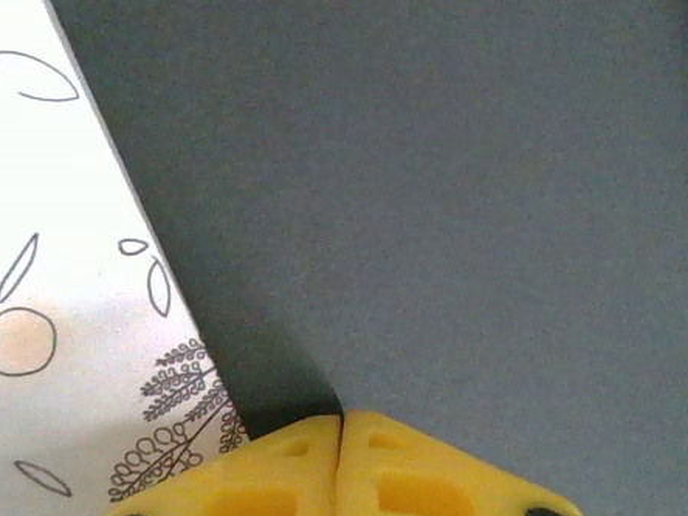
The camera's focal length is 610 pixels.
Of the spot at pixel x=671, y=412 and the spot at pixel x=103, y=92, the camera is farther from the spot at pixel x=671, y=412.
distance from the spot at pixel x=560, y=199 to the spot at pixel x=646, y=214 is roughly 23 mm
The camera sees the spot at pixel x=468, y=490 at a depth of 70 mm.
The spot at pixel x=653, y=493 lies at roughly 130 mm from the camera.
